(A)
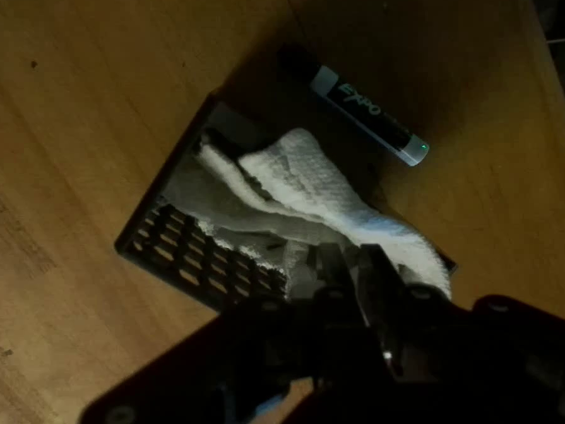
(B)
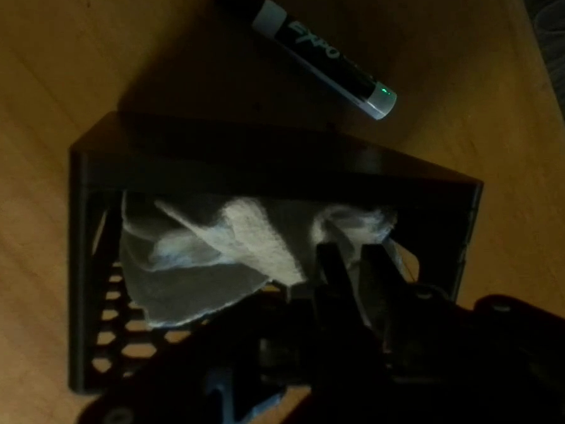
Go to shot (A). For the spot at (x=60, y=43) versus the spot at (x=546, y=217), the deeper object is the spot at (x=546, y=217).
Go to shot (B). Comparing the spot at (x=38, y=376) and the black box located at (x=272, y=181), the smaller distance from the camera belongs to the black box located at (x=272, y=181).
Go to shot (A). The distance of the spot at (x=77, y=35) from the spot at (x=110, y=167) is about nine centimetres.
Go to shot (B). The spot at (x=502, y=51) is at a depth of thirty centimetres.
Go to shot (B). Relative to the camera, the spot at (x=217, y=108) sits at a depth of twenty-six centimetres.
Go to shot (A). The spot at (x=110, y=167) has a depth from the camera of thirty-two centimetres.
